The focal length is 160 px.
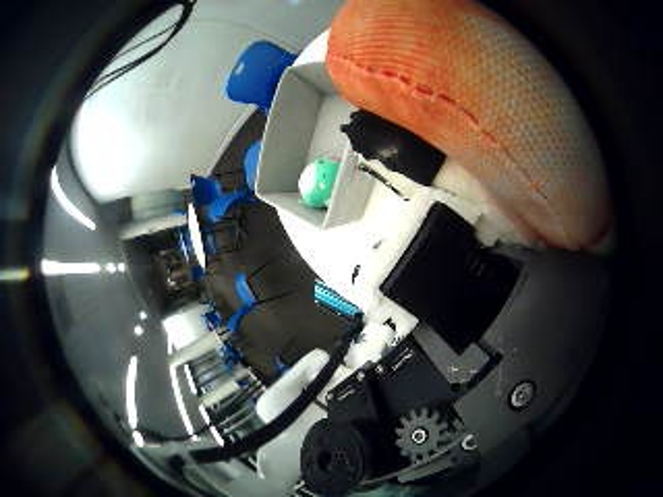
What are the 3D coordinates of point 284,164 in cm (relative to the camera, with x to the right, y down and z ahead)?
(-11.8, -21.6, 38.2)

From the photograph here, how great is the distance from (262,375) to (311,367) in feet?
22.619

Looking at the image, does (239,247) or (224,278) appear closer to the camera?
(239,247)

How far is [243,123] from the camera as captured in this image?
199.0 cm

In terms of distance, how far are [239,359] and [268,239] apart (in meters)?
5.433

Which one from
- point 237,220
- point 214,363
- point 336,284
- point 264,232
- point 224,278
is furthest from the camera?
point 214,363

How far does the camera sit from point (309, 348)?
213.4 cm

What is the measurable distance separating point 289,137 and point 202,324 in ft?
22.945

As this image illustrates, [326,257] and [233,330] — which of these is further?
[233,330]

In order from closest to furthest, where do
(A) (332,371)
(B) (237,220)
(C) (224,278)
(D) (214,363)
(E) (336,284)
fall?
1. (A) (332,371)
2. (E) (336,284)
3. (B) (237,220)
4. (C) (224,278)
5. (D) (214,363)

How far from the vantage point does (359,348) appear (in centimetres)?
34.6

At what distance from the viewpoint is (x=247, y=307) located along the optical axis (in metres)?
1.597

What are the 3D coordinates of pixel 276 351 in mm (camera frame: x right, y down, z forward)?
(-1130, 2319, 2871)

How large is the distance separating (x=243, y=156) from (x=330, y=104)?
8.075 feet

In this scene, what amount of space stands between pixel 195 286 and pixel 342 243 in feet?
25.265

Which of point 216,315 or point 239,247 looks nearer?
point 239,247

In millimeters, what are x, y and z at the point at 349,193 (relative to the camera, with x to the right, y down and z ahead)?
(38, -94, 276)

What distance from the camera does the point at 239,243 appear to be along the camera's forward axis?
2.590 metres

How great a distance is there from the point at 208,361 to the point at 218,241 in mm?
4892

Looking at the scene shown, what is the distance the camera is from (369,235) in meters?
0.388

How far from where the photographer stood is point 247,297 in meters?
1.784

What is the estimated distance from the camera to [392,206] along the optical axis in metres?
0.337

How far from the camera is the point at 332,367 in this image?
289 millimetres
